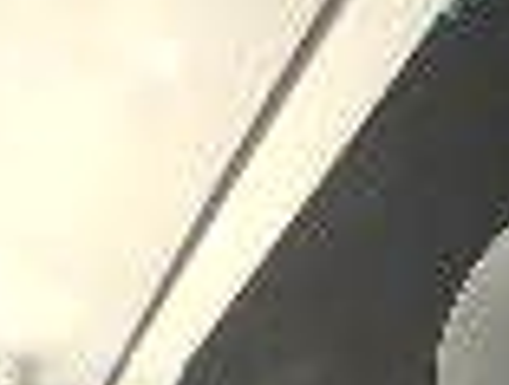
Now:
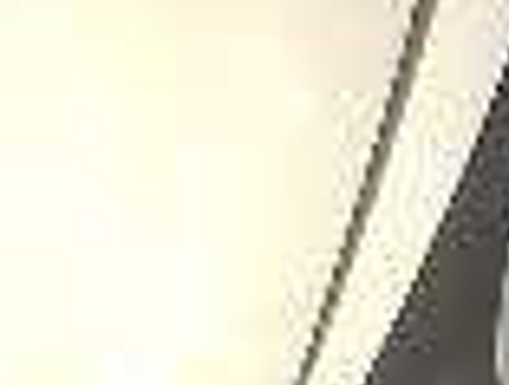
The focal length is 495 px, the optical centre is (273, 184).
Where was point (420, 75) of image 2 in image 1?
[306, 77]
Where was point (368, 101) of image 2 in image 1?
[246, 89]
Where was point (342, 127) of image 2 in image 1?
[213, 107]
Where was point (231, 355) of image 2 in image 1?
[52, 309]
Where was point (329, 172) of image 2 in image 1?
[192, 149]
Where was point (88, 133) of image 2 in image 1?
out of view
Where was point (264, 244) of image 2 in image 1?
[117, 205]
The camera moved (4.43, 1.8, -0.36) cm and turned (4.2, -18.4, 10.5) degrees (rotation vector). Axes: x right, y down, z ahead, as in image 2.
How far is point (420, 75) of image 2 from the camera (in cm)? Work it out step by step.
In image 1: (306, 77)
Lens distortion: too large to triangulate
Depth ≈ 75.5 cm
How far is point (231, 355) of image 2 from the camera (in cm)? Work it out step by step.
In image 1: (52, 309)
Lens distortion: too large to triangulate
Depth ≈ 119.3 cm
